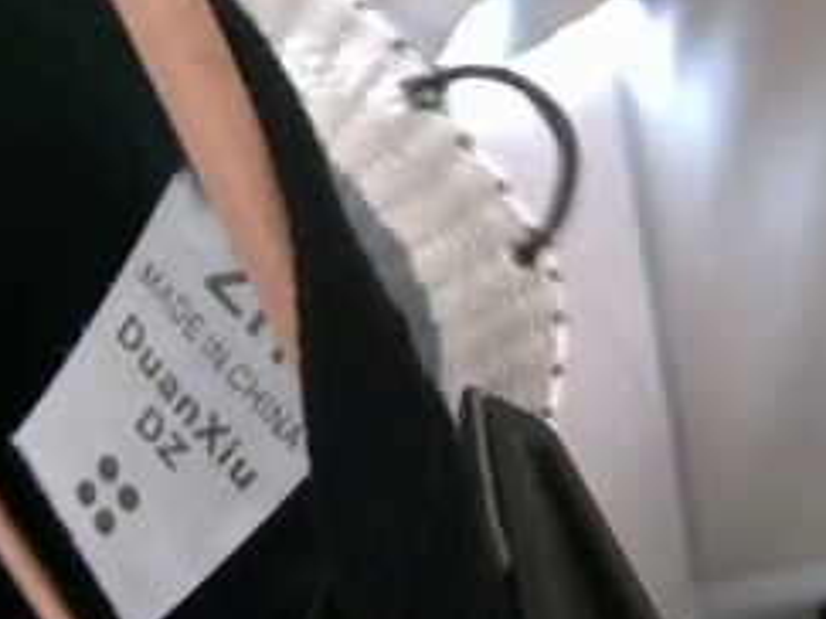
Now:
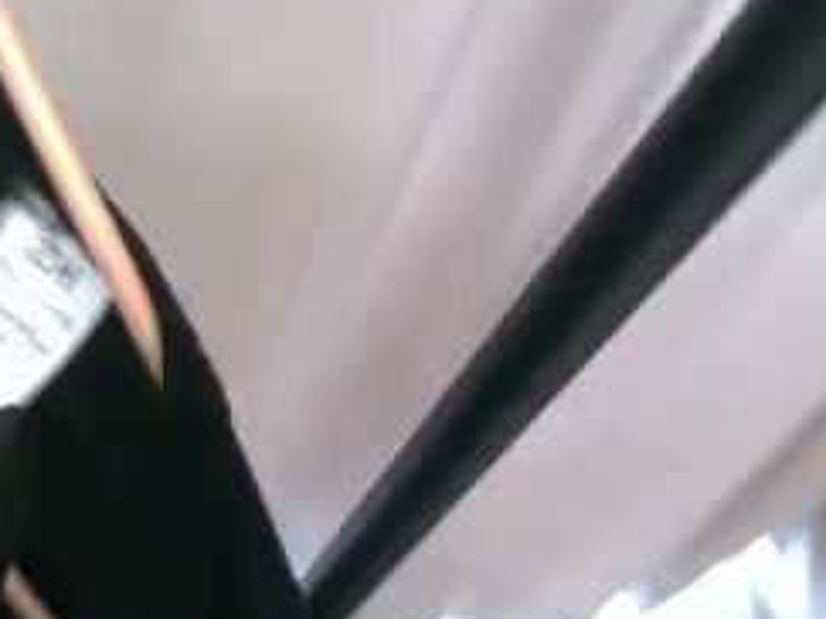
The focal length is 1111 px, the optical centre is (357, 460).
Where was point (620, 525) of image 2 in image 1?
out of view
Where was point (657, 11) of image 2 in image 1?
out of view
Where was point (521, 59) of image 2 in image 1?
out of view
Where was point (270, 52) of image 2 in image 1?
out of view
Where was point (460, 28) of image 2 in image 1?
out of view
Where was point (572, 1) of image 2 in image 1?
out of view
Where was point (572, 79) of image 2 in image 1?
out of view
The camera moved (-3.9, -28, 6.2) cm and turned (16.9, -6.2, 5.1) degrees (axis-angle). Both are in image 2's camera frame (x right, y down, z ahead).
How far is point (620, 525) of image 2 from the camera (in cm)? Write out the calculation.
Same point in image 1: out of view, so can't triangulate
Depth by eye ≈ 107.4 cm
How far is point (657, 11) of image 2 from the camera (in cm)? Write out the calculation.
Same point in image 1: out of view, so can't triangulate
Depth by eye ≈ 61.6 cm
